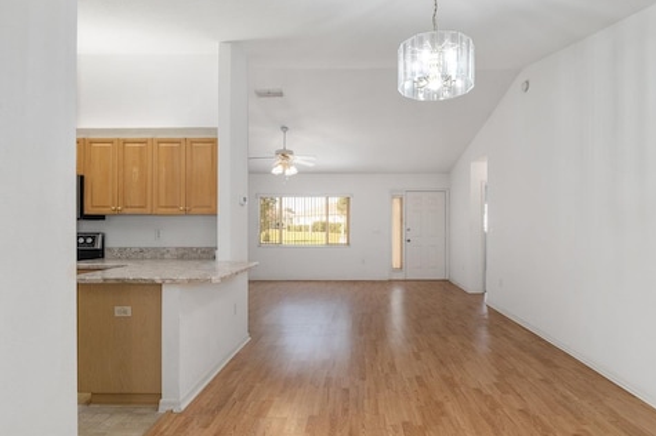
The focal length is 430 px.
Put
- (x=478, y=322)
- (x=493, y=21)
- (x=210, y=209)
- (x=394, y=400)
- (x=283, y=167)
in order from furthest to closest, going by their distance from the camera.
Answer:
(x=283, y=167) > (x=478, y=322) > (x=210, y=209) > (x=493, y=21) > (x=394, y=400)

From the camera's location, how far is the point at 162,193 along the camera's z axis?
14.8ft

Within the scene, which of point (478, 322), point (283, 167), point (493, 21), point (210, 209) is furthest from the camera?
point (283, 167)

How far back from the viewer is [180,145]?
4.46 metres

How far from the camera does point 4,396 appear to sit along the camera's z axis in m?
1.47

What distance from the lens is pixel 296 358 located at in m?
3.92

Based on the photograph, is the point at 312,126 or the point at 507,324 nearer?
the point at 507,324

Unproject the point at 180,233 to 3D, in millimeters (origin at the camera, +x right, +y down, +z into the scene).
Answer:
(-1558, 175, 4722)

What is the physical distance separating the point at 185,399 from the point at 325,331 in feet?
7.23

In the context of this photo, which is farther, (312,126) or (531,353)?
(312,126)

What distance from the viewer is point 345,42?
4093mm

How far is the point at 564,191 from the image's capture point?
4.02 meters

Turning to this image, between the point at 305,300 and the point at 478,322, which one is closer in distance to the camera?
the point at 478,322

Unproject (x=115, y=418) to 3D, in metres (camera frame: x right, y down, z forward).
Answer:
(-1.33, 1.26, 2.77)

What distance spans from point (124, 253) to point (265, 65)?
2.52 meters

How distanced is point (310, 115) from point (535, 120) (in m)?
3.26

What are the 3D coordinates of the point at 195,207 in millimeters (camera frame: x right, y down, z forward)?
(-1321, -99, 4466)

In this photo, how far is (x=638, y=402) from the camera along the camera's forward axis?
279cm

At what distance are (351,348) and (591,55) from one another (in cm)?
339

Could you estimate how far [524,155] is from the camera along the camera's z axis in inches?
197

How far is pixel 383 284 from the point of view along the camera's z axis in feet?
28.6

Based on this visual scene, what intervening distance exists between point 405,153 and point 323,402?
602cm

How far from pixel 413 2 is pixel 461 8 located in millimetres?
414
